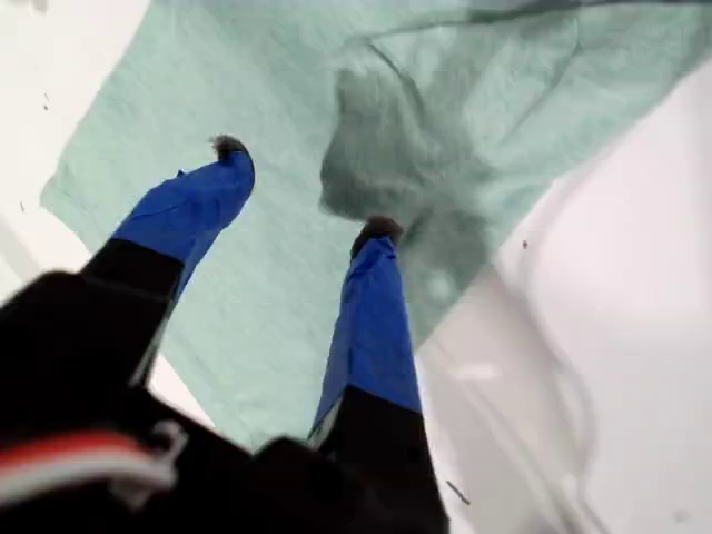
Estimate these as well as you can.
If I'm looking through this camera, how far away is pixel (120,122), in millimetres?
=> 316 millimetres
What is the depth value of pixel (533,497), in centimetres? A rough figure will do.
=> 28 centimetres
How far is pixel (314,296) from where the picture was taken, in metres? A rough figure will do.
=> 0.29 metres
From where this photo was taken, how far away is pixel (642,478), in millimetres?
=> 250 millimetres
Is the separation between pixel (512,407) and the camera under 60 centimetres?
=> yes
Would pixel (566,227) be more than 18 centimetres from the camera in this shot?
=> yes
